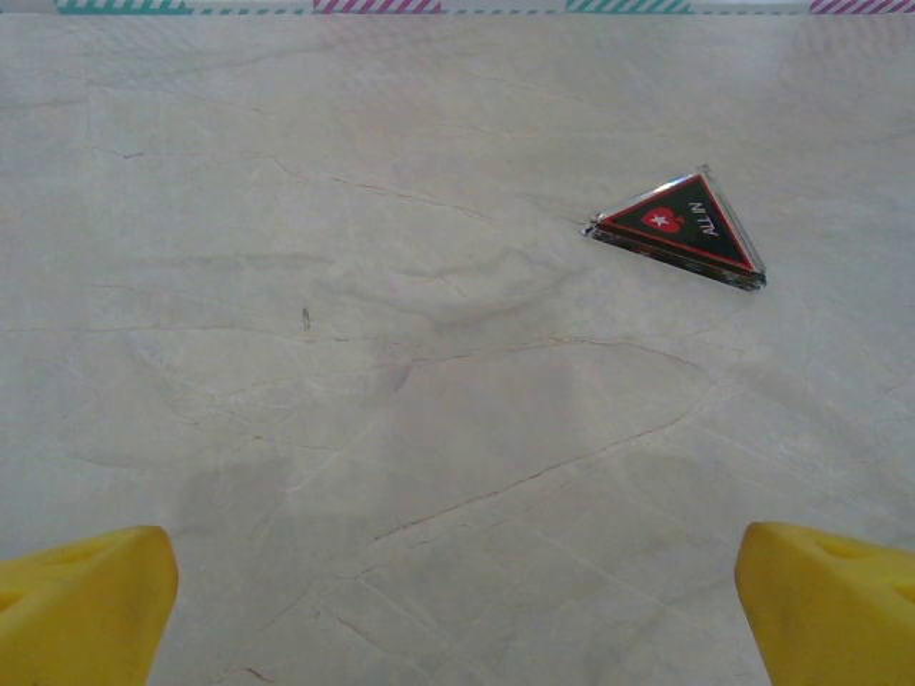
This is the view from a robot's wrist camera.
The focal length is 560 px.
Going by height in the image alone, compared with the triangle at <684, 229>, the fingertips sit lower.
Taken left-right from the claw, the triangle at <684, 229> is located 3.6 inches right.
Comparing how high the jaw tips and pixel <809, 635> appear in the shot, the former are higher.
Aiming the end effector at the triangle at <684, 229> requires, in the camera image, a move up.
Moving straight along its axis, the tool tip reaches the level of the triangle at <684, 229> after 5.9 inches.
